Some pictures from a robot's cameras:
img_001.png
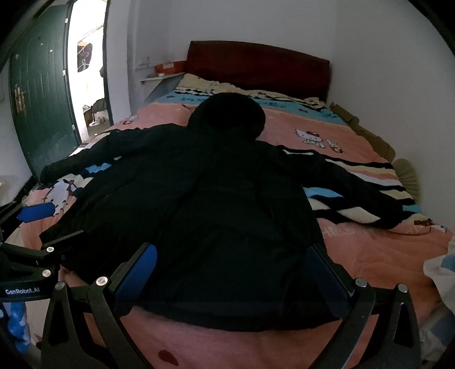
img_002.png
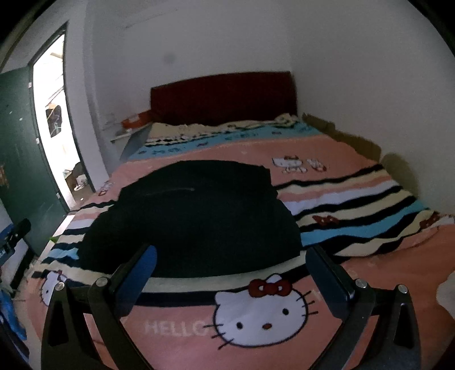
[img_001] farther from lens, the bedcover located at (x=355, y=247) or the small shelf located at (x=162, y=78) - The small shelf.
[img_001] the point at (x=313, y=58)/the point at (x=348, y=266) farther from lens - The point at (x=313, y=58).
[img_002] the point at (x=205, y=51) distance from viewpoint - 1.330 meters.
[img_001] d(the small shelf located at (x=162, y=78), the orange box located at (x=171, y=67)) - 0.218 meters.
